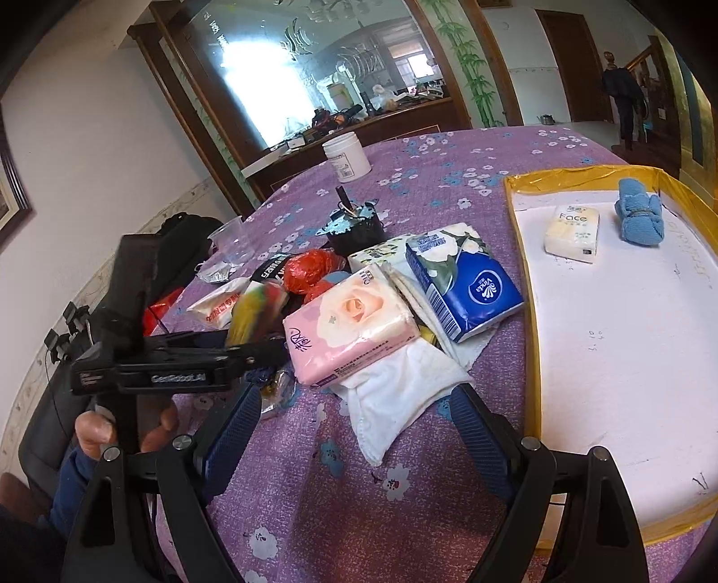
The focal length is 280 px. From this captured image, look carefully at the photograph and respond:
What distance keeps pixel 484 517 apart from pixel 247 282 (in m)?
0.320

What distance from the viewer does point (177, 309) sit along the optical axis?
0.472 m

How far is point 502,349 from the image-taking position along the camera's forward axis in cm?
15.7

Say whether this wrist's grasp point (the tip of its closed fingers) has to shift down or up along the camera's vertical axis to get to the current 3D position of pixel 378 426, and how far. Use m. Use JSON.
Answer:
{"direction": "down", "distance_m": 0.029}

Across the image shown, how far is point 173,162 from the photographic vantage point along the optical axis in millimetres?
1384

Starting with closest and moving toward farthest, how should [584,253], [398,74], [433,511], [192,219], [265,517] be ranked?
[433,511] < [265,517] < [584,253] < [398,74] < [192,219]

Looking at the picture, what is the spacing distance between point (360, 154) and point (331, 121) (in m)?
0.834

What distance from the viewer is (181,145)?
141.1 centimetres

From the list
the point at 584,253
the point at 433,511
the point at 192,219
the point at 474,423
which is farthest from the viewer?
the point at 192,219

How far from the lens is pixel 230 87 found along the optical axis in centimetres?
119.5

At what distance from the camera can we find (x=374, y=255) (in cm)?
23.7

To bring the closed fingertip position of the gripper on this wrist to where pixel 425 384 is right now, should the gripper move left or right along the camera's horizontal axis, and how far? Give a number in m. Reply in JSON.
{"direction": "right", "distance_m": 0.039}

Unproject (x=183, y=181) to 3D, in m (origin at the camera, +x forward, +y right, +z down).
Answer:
(1.482, -1.169, -0.878)

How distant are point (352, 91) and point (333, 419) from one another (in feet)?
4.947

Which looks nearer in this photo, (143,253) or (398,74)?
(143,253)

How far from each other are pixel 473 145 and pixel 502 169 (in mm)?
191

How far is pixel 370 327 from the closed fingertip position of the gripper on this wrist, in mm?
38

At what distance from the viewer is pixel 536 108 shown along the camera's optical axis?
2694 mm

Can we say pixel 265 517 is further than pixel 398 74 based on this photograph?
No

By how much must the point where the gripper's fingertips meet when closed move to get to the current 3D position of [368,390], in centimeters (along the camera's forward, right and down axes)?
(3.2, 0.8, 1.2)

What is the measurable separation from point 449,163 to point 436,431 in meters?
0.485

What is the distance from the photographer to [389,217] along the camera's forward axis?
0.354 meters

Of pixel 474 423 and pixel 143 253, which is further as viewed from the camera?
pixel 143 253

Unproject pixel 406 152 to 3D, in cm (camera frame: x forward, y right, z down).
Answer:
(60.6, 13.2, -39.7)

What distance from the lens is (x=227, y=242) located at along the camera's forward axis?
47.0 cm

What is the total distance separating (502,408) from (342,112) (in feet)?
4.752

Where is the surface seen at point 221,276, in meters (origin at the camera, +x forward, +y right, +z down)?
(0.447, -0.234, -0.058)
